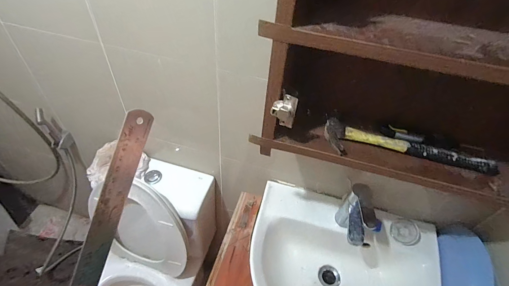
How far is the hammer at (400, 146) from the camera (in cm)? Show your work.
Opposite edges: (324, 128), (498, 174)
Physical size across the view ≈ 33.1 cm
Size in pixels = √((498 - 324)² + (174 - 128)²) = 180 px
Focal length ≈ 270 px
Depth = focal length · physical size / size in pixels = 270 · 33.1 / 180 = 49.6 cm
